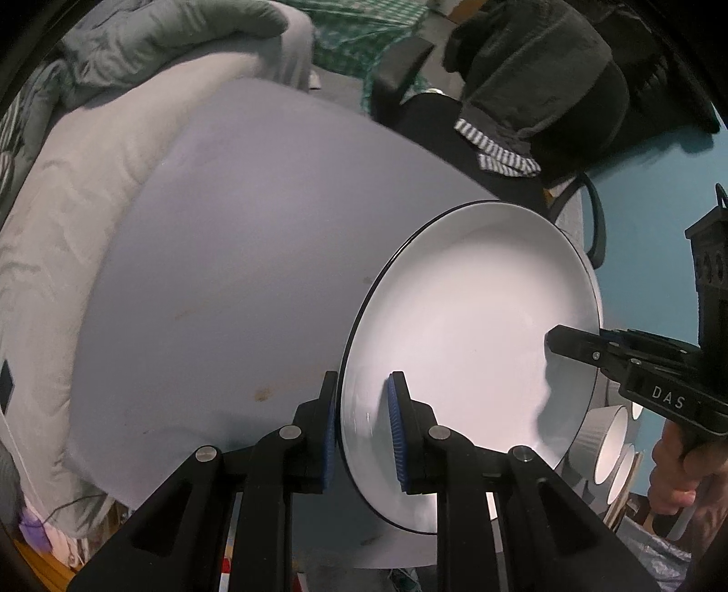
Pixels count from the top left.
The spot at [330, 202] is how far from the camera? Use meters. ~0.175 m
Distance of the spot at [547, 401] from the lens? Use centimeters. ~13.2 cm
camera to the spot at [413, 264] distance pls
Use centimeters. ~10.4 cm
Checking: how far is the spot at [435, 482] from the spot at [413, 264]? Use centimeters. ~7.5 cm
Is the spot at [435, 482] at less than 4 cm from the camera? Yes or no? No
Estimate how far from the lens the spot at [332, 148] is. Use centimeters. ~17.9 cm
